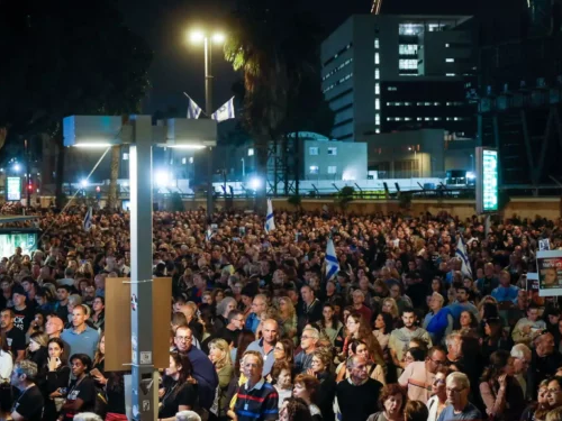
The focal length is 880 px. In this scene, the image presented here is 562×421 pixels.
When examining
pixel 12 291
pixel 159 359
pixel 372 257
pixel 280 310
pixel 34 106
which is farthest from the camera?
pixel 34 106

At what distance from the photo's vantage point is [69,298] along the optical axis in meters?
11.3

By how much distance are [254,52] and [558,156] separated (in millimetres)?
24574

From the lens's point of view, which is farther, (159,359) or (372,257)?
(372,257)

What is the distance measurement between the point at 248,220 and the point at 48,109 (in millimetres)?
10231

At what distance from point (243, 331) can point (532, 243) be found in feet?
38.5

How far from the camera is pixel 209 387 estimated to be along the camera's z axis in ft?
24.2

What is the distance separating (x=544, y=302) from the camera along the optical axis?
1175 cm

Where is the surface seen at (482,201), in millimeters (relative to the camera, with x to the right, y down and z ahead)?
(4255, -190, 18704)

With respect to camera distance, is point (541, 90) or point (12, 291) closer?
point (12, 291)

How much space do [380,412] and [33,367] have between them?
2823mm

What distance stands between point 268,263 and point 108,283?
1014cm

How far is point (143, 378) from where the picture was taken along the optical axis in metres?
5.51

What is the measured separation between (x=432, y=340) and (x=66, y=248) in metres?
13.1

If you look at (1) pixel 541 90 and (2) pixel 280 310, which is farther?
(1) pixel 541 90

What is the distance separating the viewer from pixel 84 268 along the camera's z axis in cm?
1506

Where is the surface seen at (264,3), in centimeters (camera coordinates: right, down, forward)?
(-67, -845, 3606)

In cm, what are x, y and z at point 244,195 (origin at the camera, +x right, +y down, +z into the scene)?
(-219, -88, 5291)

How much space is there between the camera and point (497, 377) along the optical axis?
723 cm

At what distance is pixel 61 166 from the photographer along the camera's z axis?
192 ft

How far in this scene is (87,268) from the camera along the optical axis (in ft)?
49.5

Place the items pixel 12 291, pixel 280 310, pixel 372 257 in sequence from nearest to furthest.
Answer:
pixel 280 310
pixel 12 291
pixel 372 257

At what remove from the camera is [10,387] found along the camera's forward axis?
22.5ft
